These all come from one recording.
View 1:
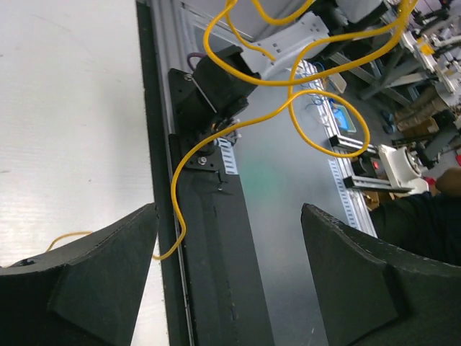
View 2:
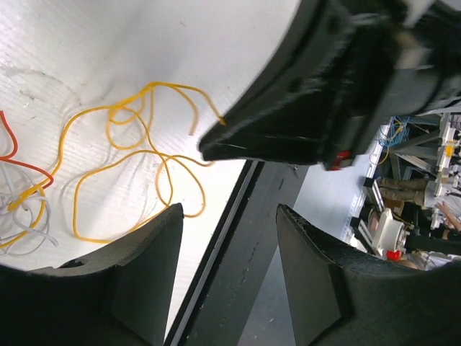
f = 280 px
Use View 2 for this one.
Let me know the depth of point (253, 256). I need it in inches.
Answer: roughly 16.7 inches
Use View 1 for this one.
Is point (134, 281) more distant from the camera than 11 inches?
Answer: no
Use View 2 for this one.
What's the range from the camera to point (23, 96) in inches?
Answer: roughly 6.9 inches
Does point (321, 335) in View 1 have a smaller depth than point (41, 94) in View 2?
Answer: no
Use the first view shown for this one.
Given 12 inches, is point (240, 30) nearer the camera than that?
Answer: no
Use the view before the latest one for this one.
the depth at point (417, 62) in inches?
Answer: roughly 131.3 inches
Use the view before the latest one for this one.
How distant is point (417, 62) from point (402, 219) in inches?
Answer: roughly 130.1 inches
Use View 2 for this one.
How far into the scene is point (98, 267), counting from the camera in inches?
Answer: roughly 2.7 inches
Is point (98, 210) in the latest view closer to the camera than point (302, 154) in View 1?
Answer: yes
